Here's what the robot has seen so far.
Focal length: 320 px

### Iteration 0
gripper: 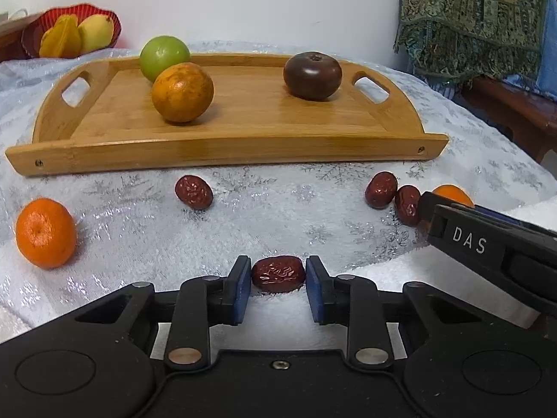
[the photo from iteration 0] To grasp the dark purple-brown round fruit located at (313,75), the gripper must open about 66 millimetres.

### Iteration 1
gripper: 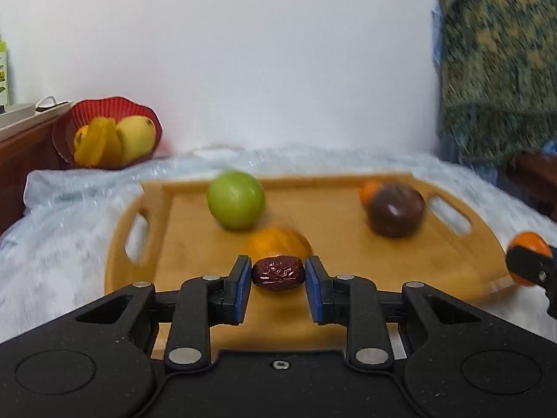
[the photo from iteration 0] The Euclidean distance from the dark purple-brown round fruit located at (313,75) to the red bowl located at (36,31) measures 588 millimetres.
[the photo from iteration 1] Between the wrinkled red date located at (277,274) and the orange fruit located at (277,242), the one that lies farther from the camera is the orange fruit.
